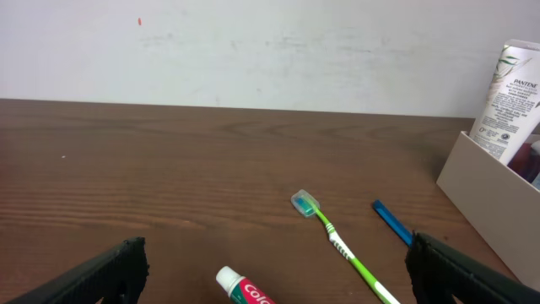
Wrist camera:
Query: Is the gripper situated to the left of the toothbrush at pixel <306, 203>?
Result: yes
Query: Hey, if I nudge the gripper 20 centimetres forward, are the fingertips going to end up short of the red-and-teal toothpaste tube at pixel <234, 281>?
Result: no
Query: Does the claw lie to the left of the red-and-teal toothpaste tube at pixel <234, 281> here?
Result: no
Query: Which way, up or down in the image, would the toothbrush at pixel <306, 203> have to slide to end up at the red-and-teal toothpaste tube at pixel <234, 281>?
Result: down
